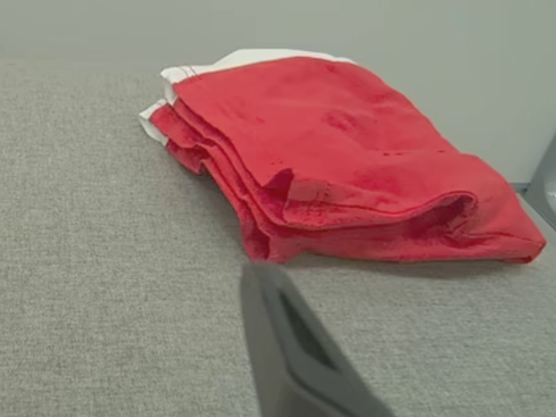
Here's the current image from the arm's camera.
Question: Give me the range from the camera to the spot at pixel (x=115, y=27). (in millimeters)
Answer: 746mm.

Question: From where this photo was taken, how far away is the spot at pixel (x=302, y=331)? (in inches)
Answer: 3.8in.

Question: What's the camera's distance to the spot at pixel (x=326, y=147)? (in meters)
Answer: 0.331m.

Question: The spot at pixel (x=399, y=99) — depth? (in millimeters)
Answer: 426mm.

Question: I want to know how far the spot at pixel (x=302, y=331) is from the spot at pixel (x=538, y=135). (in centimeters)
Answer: 106.7cm.

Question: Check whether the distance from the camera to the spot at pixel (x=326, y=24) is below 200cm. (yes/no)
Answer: Yes.

